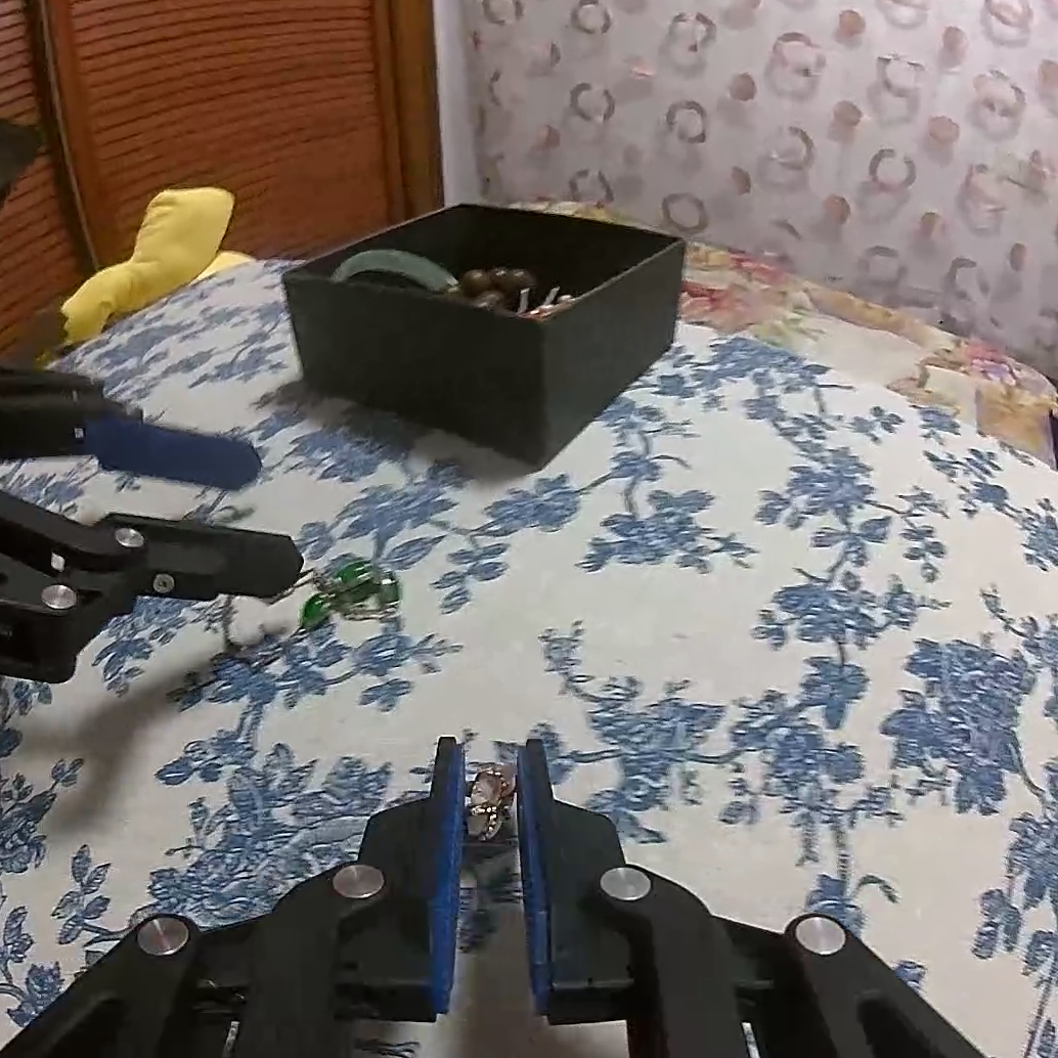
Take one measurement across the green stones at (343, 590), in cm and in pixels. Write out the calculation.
Real span ≈ 2.8 cm
Endpoints: (306, 598), (398, 580)
Apparent span = √((398 − 306)² + (598 − 580)²) = 94 px
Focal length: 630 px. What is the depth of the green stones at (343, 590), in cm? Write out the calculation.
Distance = focal length × real span / apparent span = 630 × 2.8 / 94 = 18.8 cm
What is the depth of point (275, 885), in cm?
12.7
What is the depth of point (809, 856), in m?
0.124
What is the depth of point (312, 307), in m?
0.227
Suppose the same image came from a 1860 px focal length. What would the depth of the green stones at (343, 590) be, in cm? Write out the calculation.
Distance = focal length × real span / apparent span = 1860 × 2.8 / 94 = 55.4 cm
